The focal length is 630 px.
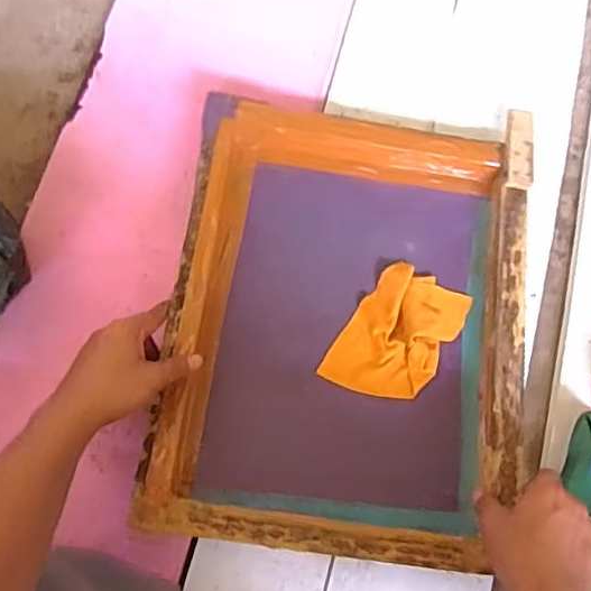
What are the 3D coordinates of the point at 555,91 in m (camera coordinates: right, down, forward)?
(0.311, -0.241, 0.778)

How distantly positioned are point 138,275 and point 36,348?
129mm

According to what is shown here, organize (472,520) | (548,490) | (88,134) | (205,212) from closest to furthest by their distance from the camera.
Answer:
(548,490), (472,520), (205,212), (88,134)

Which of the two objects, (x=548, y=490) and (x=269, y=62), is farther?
(x=269, y=62)

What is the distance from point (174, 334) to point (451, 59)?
1.560 feet

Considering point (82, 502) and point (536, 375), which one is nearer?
point (82, 502)

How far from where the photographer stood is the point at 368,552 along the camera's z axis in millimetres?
563

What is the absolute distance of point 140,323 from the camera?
22.69 inches

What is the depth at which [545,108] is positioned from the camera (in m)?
0.77

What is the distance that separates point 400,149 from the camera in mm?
713

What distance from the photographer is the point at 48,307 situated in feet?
2.21

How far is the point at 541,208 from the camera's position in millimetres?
727

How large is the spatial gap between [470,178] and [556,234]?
0.12 m

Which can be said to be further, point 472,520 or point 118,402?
point 472,520

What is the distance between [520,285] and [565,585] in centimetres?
30.4

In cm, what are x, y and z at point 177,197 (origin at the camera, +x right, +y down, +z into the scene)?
(-13.1, -10.7, 73.1)

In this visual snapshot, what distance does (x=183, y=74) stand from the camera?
2.513 ft

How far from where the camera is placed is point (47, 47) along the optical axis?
30.94 inches

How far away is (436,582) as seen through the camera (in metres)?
0.59

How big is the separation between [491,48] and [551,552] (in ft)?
1.95

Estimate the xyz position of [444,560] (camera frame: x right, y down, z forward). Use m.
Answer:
(0.138, 0.245, 0.560)

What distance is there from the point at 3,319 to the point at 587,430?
23.47 inches

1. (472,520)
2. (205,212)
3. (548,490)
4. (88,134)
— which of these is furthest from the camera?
(88,134)
